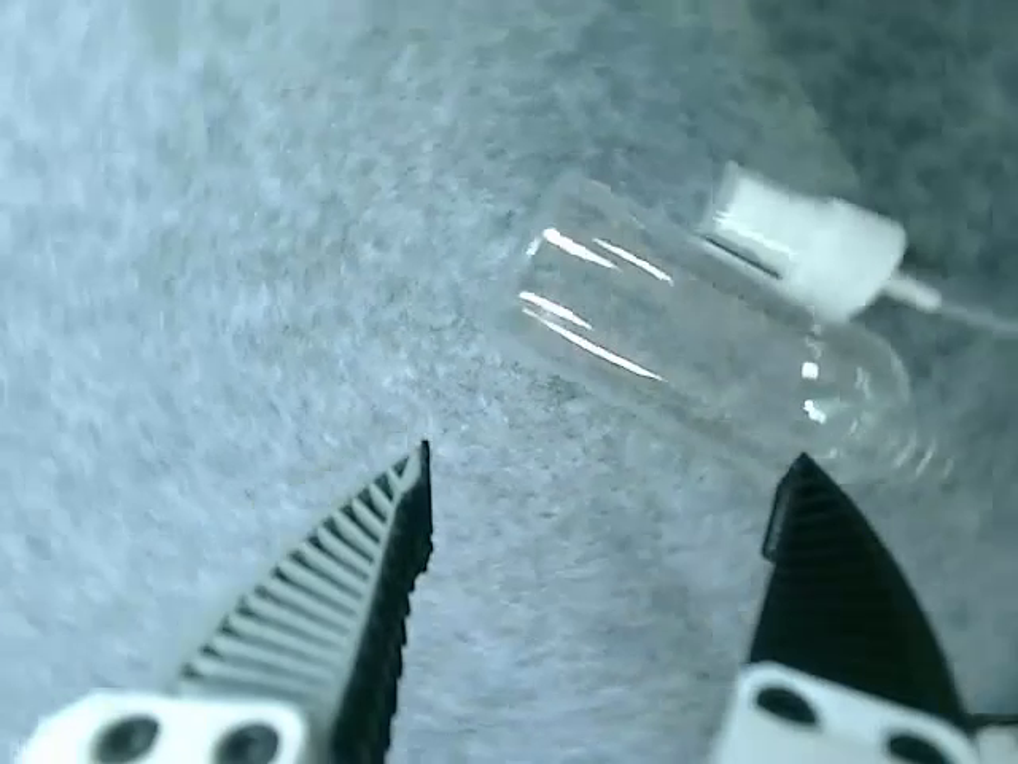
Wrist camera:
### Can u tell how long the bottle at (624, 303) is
approx. 0.123 m

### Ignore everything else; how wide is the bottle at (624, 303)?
approx. 0.044 m

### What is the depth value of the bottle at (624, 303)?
approx. 0.183 m

